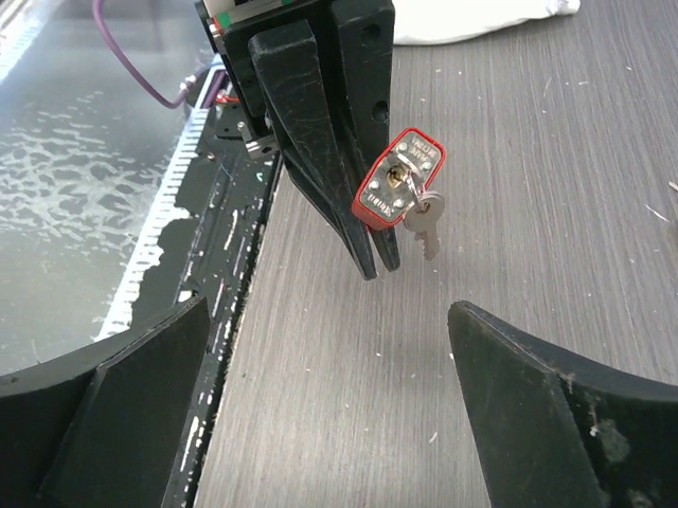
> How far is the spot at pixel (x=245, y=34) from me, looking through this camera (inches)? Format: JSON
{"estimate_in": 6}
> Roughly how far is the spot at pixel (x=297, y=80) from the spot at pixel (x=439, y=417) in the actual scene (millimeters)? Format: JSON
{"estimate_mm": 272}
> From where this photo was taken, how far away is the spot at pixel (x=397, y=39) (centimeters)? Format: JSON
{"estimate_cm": 54}
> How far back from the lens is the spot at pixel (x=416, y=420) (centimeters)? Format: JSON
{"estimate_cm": 32}
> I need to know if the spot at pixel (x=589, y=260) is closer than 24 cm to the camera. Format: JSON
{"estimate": false}
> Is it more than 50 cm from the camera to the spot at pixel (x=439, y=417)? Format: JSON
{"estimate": false}
